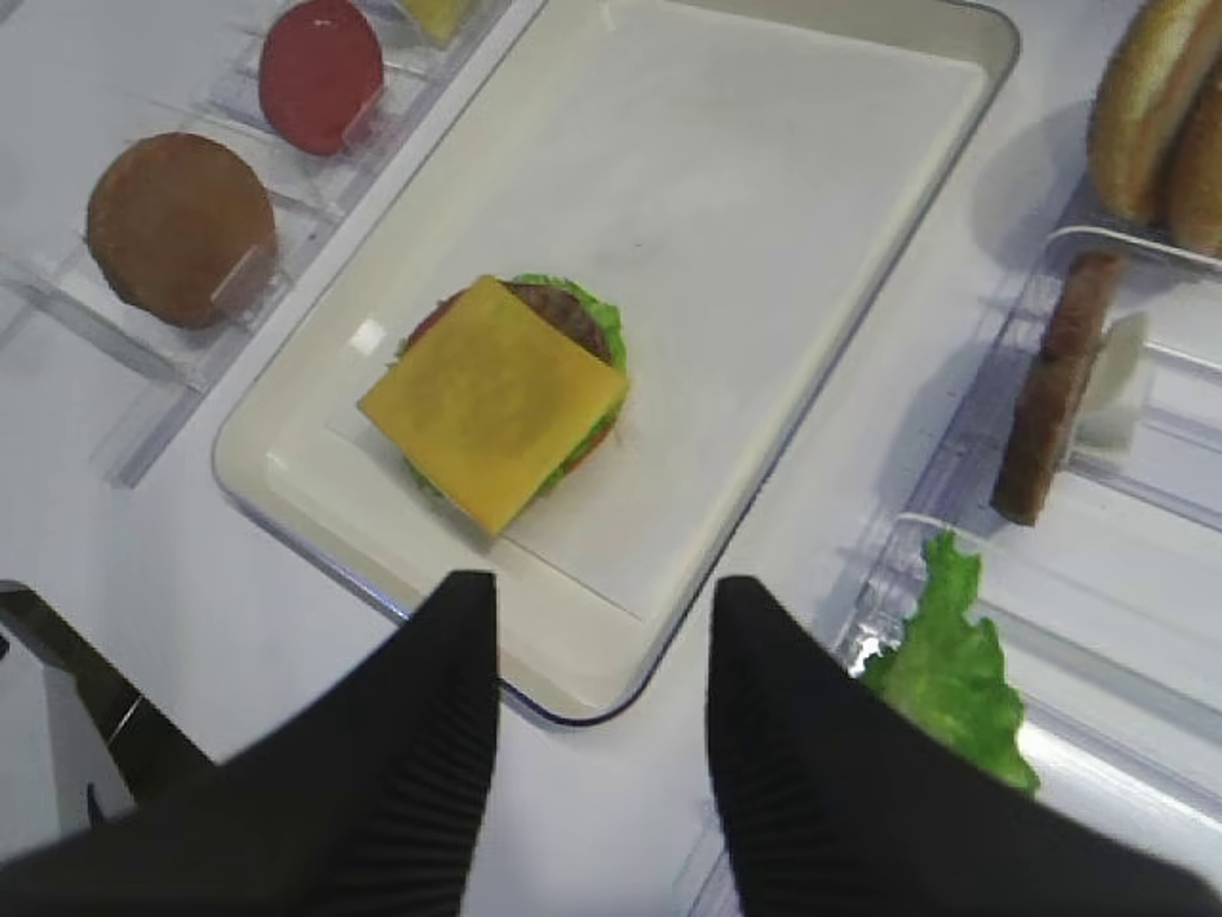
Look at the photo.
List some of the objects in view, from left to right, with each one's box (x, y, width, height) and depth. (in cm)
1. brown burger patty: [86, 134, 189, 195], 46.6 cm
2. white tray: [216, 0, 800, 720], 45.5 cm
3. red tomato slice: [260, 0, 124, 155], 51.0 cm
4. yellow cheese slice: [359, 277, 269, 258], 38.3 cm
5. green lettuce leaf: [397, 273, 231, 226], 41.4 cm
6. brown burger patty: [405, 283, 208, 82], 40.2 cm
7. green lettuce leaf: [861, 533, 180, 262], 25.2 cm
8. brown burger patty: [991, 252, 132, 273], 26.9 cm

